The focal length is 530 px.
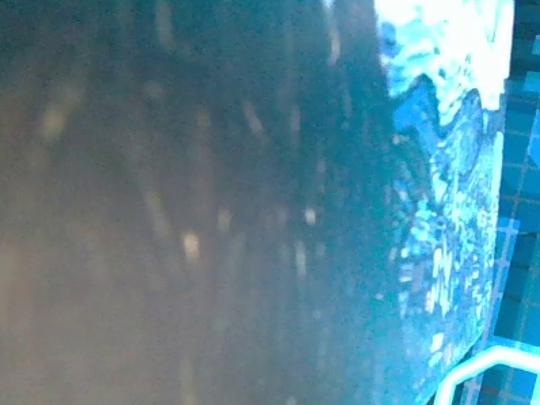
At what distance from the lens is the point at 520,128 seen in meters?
0.651

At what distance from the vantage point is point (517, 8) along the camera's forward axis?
670 mm

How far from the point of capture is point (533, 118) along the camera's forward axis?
64.9 centimetres

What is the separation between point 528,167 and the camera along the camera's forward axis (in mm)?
643

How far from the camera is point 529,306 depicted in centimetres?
62.0

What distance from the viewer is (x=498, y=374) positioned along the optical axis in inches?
24.19

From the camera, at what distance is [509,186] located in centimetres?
64.4

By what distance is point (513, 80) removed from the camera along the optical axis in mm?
660
